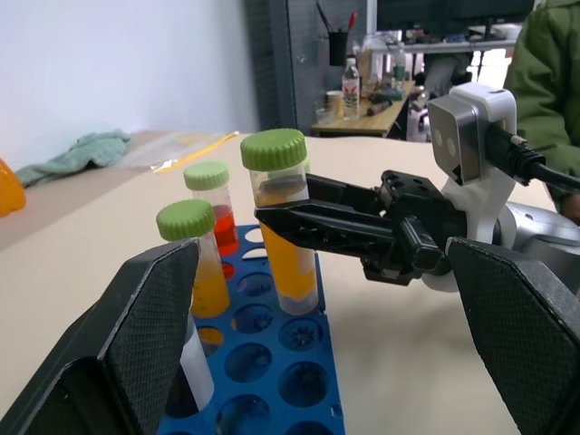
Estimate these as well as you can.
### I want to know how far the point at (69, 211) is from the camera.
approximately 51.9 cm

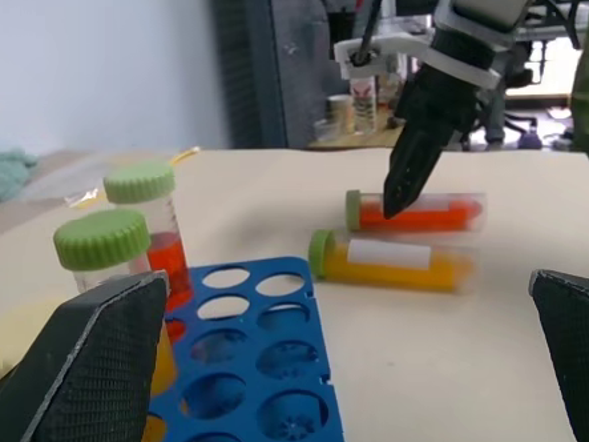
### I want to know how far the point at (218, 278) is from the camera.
approximately 32.0 cm

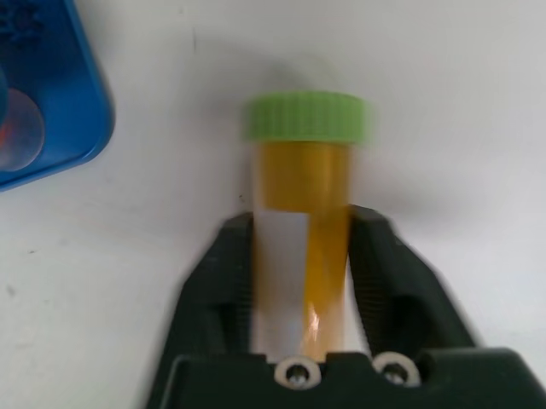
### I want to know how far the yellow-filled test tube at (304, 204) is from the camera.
approximately 8.6 cm

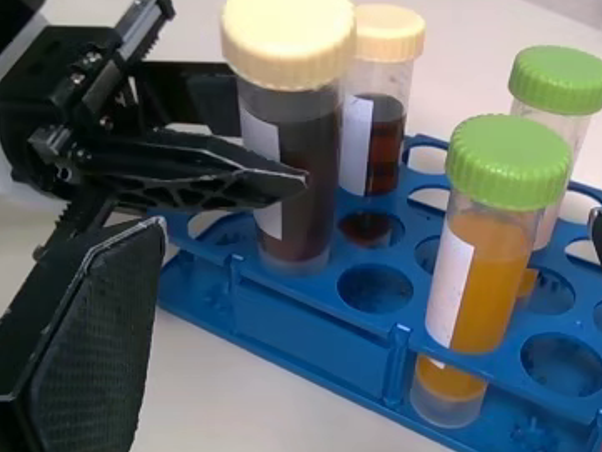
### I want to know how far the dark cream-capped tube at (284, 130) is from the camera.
approximately 19.6 cm

